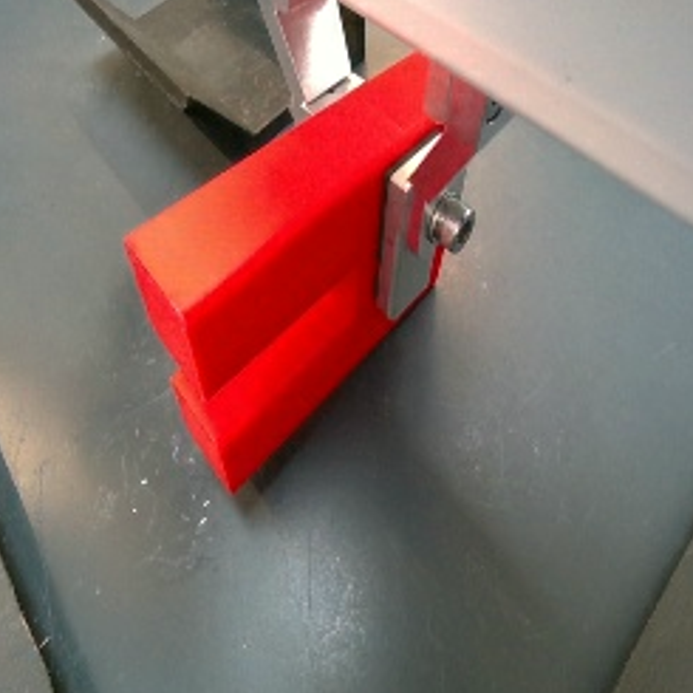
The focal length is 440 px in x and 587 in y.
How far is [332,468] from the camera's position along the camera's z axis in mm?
151

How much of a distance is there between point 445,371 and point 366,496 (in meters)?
0.045

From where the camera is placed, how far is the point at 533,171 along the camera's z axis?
0.201m

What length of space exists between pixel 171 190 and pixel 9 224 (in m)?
0.078

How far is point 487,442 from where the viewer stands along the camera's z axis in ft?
0.496

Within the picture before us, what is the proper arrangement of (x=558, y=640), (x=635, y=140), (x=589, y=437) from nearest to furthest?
1. (x=635, y=140)
2. (x=558, y=640)
3. (x=589, y=437)

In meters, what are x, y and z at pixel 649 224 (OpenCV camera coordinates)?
(0.126, -0.038, 0.185)

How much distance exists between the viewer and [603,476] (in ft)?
0.475

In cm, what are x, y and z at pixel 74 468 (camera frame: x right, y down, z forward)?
(-9.7, 3.3, 15.5)

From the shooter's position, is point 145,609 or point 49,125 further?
point 49,125

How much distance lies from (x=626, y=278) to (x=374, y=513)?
122mm

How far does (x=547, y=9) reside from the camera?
0.062 meters

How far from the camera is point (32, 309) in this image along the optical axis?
0.185m

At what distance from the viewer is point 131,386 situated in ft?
0.549

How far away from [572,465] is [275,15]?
14.0cm

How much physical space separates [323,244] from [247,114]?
131 mm

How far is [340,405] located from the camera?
16.0 cm

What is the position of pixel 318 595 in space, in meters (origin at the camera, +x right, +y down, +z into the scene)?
(-0.009, 0.057, 0.135)

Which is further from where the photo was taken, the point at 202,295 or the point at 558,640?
the point at 558,640

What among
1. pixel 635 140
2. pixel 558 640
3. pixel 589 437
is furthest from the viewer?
pixel 589 437

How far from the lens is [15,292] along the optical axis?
0.189 m

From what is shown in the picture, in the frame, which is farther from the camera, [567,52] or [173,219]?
[173,219]

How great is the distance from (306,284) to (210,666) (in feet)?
0.291
